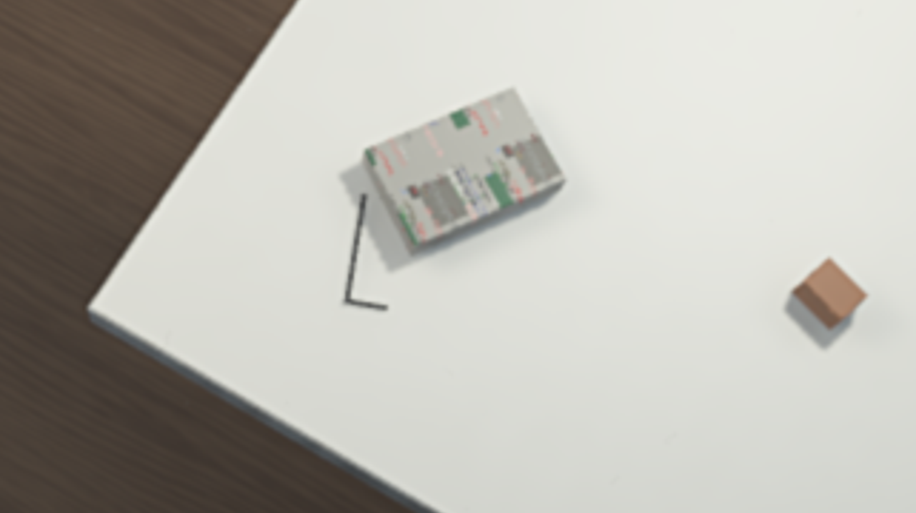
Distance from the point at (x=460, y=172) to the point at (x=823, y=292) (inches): 9.6
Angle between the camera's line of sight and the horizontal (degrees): 69
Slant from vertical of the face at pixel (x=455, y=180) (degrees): 90
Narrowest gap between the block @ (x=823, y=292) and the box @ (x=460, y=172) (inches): 6.4
